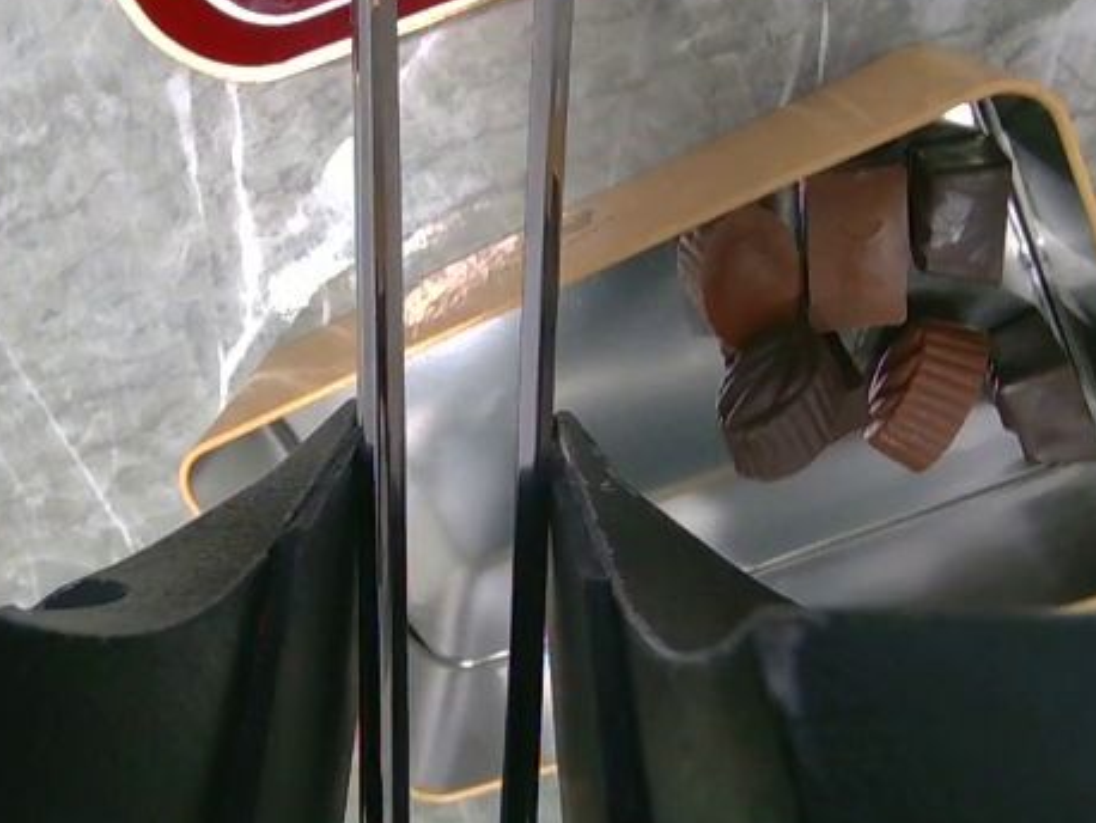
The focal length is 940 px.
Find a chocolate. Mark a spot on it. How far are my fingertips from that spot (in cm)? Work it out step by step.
Where the fingertips would meet: pixel (464, 426), depth ≈ 14.9 cm
Chocolate: pixel (853, 206), depth ≈ 19.7 cm
Forward = object depth − fingertip depth = 19.7 − 14.9 = 4.8 cm
Right of the fingertips ≈ 8.0 cm
Down from the fingertips ≈ -4.0 cm
Total distance = √(forward² + right² + down²) = √(4.8² + 8.0² + (-4.0)²) = 10.2 cm
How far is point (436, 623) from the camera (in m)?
0.276
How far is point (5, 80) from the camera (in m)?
0.226
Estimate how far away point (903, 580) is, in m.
0.253
